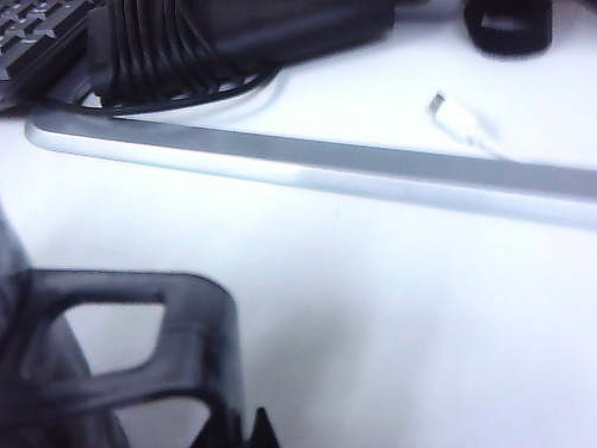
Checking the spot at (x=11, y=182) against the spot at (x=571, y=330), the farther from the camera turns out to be the spot at (x=11, y=182).
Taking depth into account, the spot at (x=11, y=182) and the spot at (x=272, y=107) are 4.8 inches apart.
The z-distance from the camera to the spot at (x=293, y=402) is 6.0 inches.
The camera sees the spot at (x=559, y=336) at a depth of 6.0 inches.
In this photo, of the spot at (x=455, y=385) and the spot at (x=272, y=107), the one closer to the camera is the spot at (x=455, y=385).
